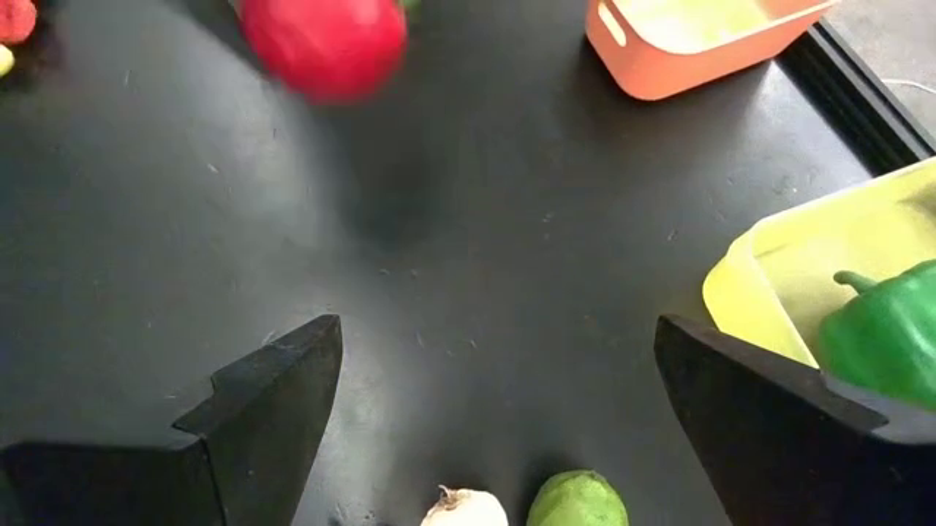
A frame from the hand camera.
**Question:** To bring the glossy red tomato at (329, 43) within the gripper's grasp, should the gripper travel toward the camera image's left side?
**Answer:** yes

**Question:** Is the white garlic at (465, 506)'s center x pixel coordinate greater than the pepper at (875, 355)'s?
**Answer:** no

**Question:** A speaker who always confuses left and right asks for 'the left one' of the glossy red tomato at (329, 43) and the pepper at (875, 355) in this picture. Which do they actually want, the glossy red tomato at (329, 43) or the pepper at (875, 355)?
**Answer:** the pepper

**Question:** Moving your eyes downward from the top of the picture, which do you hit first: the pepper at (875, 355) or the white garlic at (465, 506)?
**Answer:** the pepper

